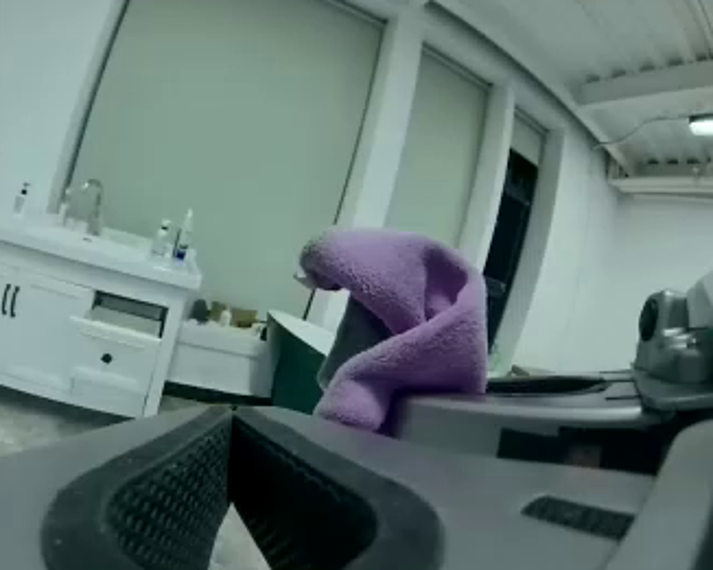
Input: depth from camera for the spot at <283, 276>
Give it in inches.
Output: Roughly 76.0 in.
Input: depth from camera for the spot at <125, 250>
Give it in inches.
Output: Roughly 45.7 in.
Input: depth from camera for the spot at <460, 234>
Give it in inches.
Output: Roughly 101.4 in.
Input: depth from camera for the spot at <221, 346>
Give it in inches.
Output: Roughly 64.0 in.
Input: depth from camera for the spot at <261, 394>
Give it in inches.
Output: Roughly 71.2 in.
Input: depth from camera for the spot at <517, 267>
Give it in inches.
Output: Roughly 122.5 in.
